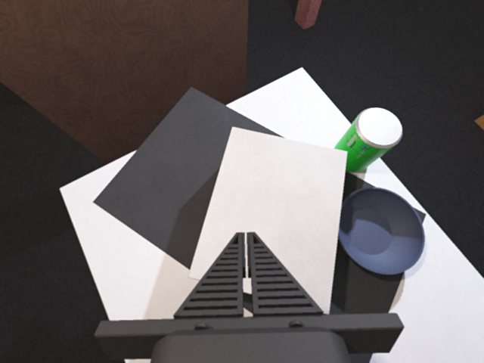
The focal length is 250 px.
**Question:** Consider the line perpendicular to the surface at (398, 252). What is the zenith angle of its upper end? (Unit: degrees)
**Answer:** 44

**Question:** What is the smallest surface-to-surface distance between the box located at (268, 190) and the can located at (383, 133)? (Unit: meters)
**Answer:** 0.028

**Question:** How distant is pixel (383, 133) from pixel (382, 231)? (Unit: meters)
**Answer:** 0.173

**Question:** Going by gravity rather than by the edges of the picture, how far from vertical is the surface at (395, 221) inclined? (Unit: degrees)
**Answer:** 50

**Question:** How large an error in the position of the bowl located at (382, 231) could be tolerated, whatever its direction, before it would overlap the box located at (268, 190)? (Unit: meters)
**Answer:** 0.014

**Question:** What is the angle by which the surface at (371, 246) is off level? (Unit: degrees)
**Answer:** 0

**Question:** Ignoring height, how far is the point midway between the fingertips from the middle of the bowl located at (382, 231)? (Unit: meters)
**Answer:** 0.229

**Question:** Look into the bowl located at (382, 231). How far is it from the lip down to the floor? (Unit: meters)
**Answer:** 0.038

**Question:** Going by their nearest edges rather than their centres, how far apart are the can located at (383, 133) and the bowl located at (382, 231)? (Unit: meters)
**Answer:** 0.043

